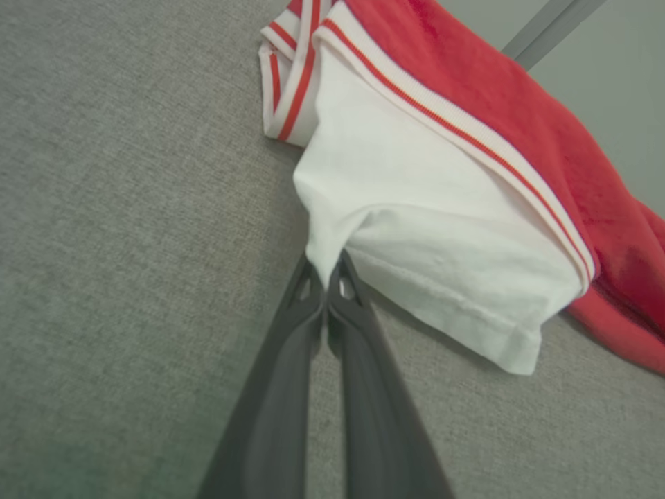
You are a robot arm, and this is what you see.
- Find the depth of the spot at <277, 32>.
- Roughly 147 mm from the viewpoint.
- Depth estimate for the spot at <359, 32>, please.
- About 133 mm.
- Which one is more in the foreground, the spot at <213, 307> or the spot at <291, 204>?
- The nearer one is the spot at <213, 307>.
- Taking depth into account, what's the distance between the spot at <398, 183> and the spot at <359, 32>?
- Close to 64 mm.
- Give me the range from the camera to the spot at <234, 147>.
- Somewhere near 123 mm.
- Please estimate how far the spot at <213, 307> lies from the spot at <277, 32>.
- My estimate is 125 mm.
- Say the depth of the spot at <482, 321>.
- Looks like 132 mm.
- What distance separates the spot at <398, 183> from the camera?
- Estimated at 126 mm.
